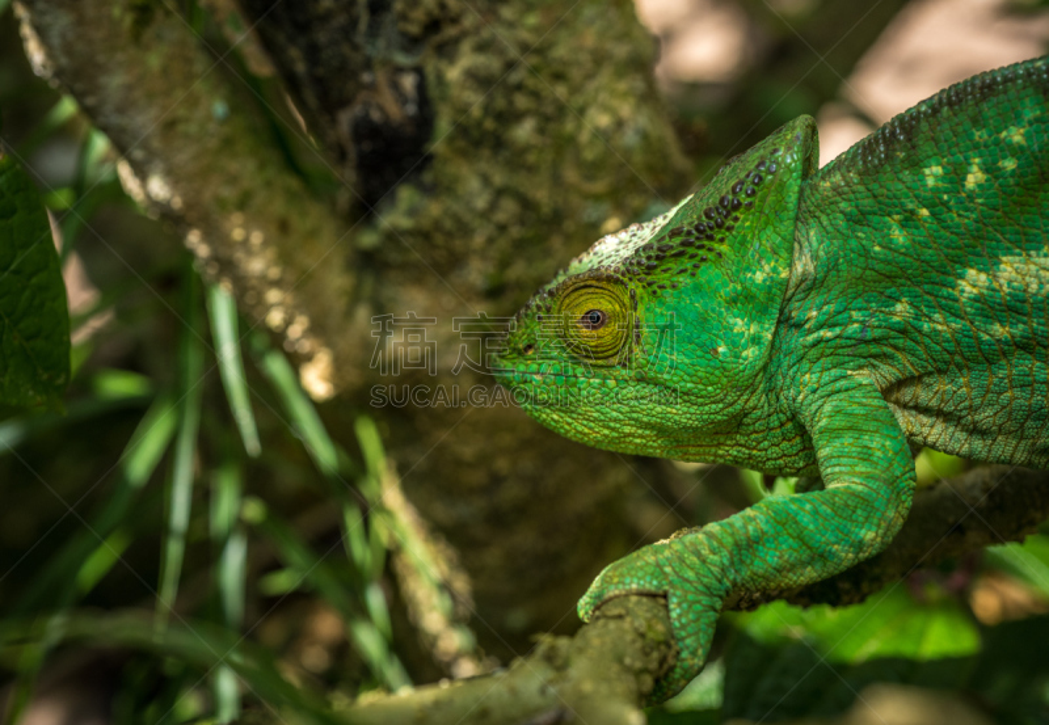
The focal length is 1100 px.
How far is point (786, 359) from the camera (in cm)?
17.6
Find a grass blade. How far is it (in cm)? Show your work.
Pixel: (182, 454)
Opposite edges: (161, 627), (190, 268)
Span in the image = √((190 - 161)² + (627 - 268)²) = 360 px
Real span ≈ 9.5 cm
Distance = focal length · real span / span in the image = 1100 · 9.5 / 360 = 29.0 cm
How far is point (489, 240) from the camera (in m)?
0.254
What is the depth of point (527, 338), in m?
0.193
